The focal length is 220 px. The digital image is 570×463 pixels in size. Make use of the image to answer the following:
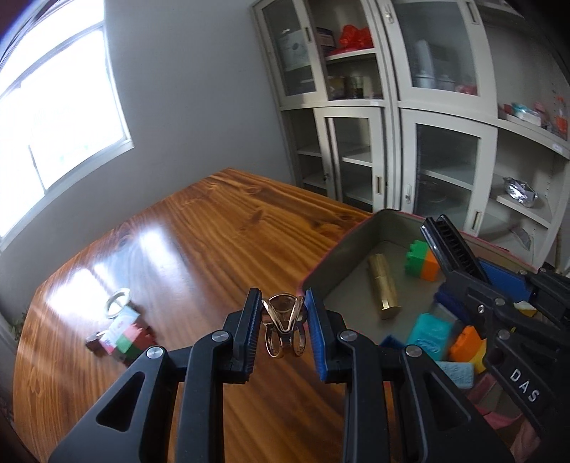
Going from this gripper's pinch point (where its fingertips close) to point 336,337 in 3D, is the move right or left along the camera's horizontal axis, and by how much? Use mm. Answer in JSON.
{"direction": "right", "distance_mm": 23}

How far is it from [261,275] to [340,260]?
11.3 cm

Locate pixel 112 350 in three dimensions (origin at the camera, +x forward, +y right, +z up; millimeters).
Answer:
(191, -216, -145)

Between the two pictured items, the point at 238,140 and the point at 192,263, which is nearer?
the point at 192,263

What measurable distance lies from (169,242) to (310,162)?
141.0 centimetres

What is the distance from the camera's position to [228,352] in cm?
7.4

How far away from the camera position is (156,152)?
102.4 centimetres

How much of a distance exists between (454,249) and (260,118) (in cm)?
144.8

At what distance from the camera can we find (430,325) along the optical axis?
6.32 inches

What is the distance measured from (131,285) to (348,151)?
1.281 m

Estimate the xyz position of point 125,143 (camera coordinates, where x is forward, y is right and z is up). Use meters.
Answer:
(0.916, -0.871, 0.532)

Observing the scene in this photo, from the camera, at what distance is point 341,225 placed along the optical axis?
351 millimetres

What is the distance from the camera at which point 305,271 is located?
286mm

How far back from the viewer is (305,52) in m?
0.967

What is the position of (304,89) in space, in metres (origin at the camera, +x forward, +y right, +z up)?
(1.157, 0.147, 0.944)

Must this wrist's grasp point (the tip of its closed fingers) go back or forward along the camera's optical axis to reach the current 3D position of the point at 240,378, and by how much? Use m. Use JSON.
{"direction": "back", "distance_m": 0.065}

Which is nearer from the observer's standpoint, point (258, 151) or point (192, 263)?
point (192, 263)

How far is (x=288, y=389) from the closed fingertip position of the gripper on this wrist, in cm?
11.0

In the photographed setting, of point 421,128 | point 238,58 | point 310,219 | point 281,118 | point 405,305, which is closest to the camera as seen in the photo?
point 405,305

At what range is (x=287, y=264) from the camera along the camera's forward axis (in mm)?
304

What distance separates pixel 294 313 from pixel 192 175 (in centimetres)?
130.4

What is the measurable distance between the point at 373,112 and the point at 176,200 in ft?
2.971

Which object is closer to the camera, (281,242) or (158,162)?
(281,242)

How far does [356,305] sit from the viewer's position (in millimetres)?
225

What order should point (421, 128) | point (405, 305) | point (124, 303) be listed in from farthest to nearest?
point (421, 128) > point (124, 303) > point (405, 305)

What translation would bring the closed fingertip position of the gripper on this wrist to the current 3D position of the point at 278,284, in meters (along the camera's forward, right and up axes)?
(0.148, -0.003, -0.025)

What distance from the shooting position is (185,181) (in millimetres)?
1194
